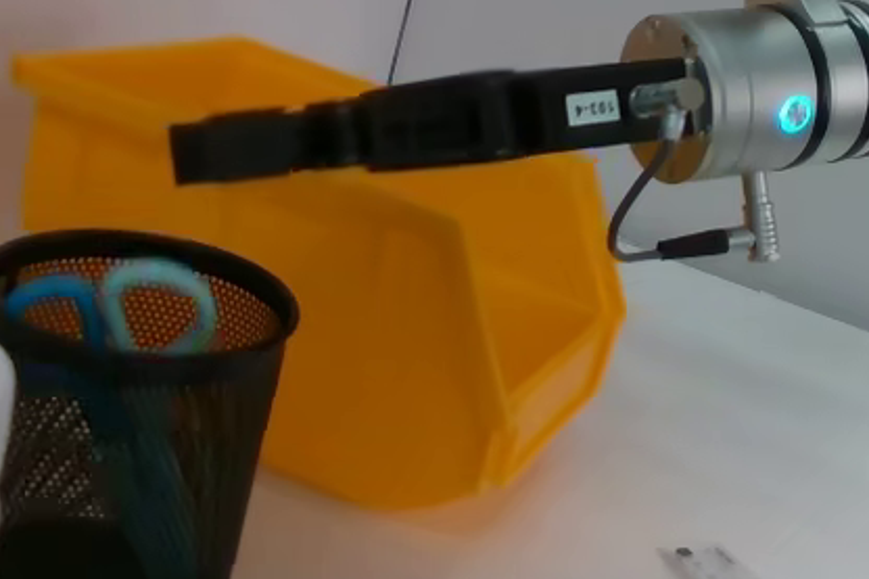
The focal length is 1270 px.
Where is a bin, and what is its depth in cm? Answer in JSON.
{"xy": [400, 320], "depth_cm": 43.8}
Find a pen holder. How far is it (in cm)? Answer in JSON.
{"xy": [105, 485], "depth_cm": 32.8}
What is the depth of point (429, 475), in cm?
44.9
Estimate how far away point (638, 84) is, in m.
0.379
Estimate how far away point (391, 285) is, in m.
0.435
